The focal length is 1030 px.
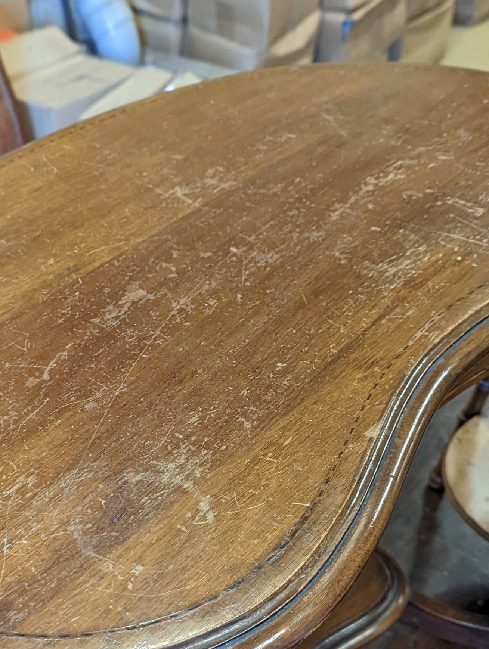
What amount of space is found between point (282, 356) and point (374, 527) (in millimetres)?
207

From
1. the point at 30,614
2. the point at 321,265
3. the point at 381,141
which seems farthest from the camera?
the point at 381,141

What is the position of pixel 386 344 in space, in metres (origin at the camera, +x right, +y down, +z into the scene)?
(0.13, 0.02, 0.95)

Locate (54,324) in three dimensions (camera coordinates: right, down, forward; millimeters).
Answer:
(-181, 1, 983)

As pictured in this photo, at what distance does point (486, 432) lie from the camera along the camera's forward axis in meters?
2.08

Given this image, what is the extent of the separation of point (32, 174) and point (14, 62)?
80.2 inches

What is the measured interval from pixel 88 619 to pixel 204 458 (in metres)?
0.18

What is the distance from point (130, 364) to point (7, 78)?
183 cm

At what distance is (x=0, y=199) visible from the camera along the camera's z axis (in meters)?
1.19

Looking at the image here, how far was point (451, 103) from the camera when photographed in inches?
53.8

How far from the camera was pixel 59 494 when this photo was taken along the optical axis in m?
0.79

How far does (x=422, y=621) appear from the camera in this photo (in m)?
1.42

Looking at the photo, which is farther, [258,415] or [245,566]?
[258,415]

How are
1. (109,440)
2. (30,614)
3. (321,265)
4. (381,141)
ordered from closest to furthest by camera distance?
(30,614) < (109,440) < (321,265) < (381,141)

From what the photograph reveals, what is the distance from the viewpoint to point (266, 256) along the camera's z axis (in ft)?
3.54

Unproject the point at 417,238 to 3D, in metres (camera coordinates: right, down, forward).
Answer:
(0.18, -0.09, 1.10)

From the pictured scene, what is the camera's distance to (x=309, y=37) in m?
3.51

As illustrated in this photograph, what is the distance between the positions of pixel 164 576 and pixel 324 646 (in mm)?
551

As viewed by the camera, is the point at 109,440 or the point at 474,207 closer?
the point at 109,440

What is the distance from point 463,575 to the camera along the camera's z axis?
1.89 metres

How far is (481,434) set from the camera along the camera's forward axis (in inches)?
81.5

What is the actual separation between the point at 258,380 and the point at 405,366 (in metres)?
0.13
